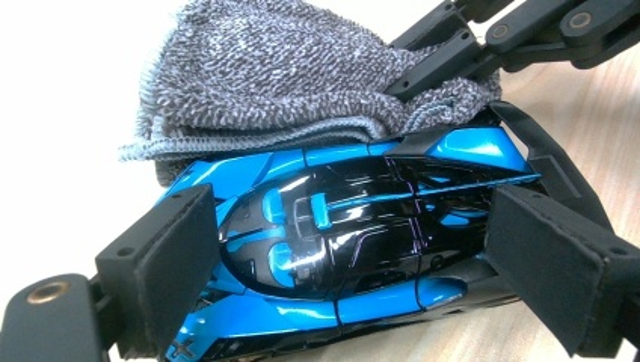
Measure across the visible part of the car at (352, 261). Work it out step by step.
Physical span ≈ 6.3 cm
Edge pixels: (336, 145), (363, 332)
Span in the image = sqrt((363 - 336)^2 + (332 - 145)^2) = 189 px
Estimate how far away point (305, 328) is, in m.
0.088
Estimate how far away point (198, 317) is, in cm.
8.4
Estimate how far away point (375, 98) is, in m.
0.127
